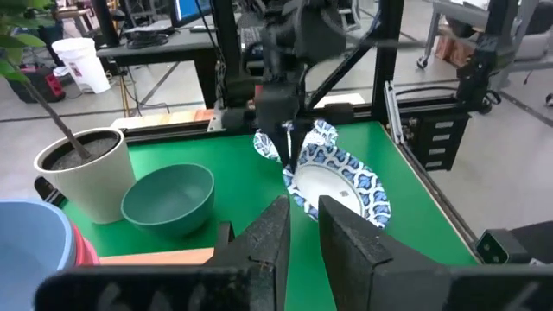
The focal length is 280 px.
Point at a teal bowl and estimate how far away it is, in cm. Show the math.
Location: (168, 201)
Edge pixels: (123, 200), (213, 200)
Size in the image = 213 - 123 = 90 px
True size ≈ 15.1 cm
Depth = focal length × true size / size in the image = 280 × 15.1 / 90 = 47.0 cm
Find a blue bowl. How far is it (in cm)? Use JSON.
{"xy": [37, 238], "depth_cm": 19.3}
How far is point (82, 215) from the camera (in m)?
0.54
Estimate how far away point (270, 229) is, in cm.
7.5
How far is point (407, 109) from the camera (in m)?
0.75
